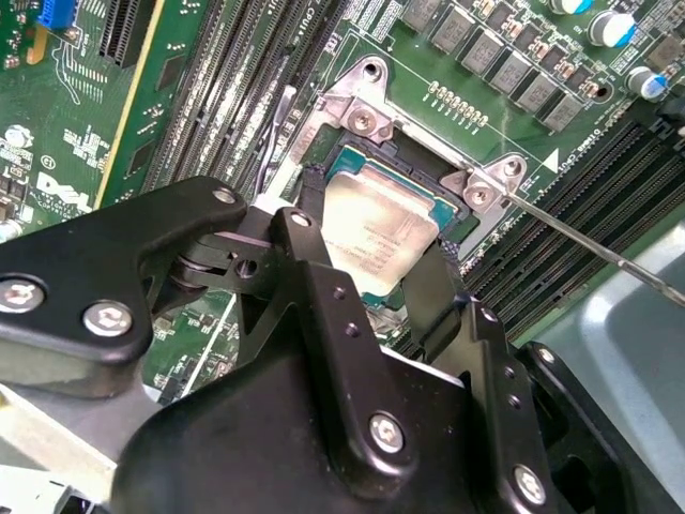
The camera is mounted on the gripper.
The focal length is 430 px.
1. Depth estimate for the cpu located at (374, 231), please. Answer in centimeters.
The cpu located at (374, 231) appears at a camera distance of 14.8 centimeters.
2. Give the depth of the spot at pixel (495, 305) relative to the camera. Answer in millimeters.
From the viewpoint of this photo, the spot at pixel (495, 305) is 173 millimeters away.
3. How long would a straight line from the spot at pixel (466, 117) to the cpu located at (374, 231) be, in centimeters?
The segment joining the spot at pixel (466, 117) and the cpu located at (374, 231) has a length of 4.7 centimeters.
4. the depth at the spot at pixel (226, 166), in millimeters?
The distance from the camera to the spot at pixel (226, 166) is 145 millimeters.
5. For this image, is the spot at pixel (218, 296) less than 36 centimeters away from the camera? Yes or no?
yes
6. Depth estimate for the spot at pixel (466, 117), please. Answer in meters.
Relative to the camera, the spot at pixel (466, 117) sits at a depth of 0.133 meters.
